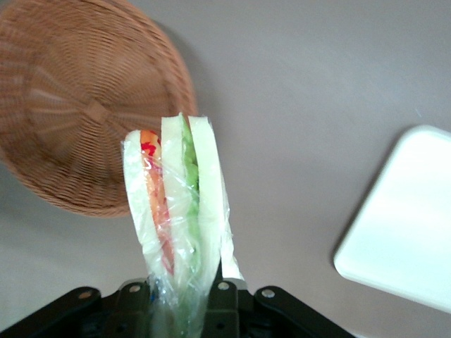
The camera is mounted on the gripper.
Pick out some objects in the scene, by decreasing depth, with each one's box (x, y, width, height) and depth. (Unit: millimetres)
- white plastic tray: [334, 126, 117, 187]; 444 mm
- brown wicker basket: [0, 0, 197, 217]; 375 mm

